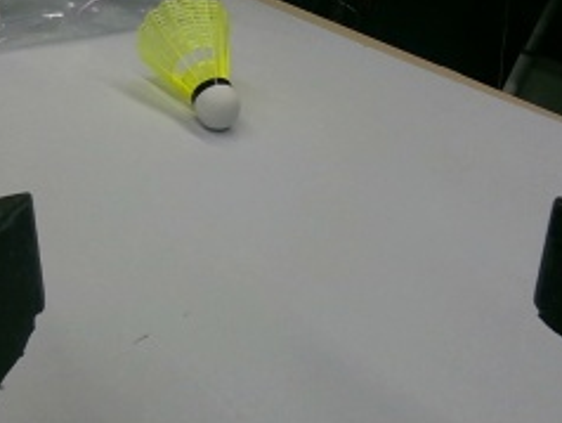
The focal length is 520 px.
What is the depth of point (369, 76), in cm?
42.7
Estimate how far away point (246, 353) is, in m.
0.181
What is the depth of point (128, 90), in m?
0.332
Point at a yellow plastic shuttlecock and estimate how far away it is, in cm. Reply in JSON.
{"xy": [185, 27], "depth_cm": 31.6}
